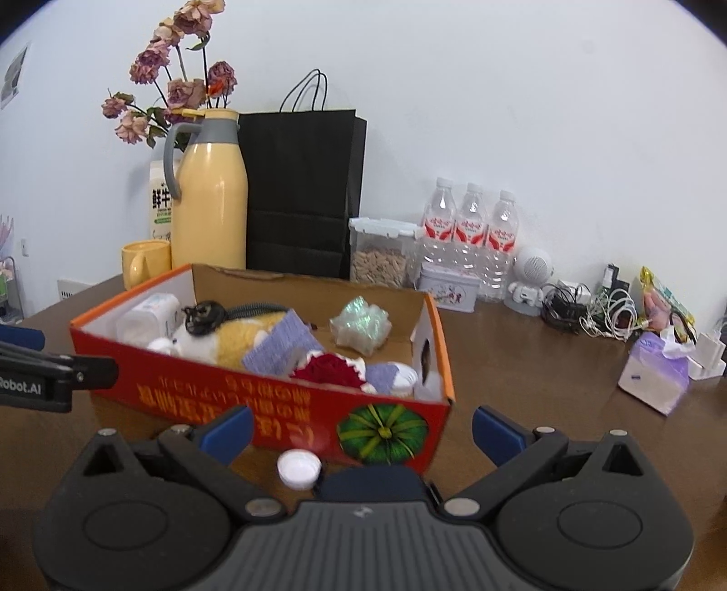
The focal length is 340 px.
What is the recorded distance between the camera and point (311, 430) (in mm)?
219

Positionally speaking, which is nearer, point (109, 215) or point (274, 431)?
point (274, 431)

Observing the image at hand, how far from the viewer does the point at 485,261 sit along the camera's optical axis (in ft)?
2.01

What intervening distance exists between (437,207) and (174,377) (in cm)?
55.2

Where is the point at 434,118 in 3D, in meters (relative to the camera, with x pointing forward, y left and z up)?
(0.571, -0.139, 0.418)

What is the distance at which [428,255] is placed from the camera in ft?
2.05

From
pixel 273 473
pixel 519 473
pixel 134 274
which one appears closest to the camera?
pixel 519 473

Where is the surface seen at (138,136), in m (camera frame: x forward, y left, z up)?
(0.483, 0.454, 0.384)

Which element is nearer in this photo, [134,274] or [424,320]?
[424,320]

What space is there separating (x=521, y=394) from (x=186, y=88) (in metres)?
0.71

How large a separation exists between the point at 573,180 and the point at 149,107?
1.07 m

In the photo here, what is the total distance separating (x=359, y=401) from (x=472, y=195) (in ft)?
1.78

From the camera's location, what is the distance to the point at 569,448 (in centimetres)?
7.8

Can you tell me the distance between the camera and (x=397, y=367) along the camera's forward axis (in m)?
0.33

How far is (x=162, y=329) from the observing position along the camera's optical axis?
0.29 meters

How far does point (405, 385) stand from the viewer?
0.31m

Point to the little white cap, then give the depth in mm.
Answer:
[299,468], 213 mm

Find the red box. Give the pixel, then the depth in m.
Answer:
[273, 409], 0.216 m

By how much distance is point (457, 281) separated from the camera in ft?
1.84
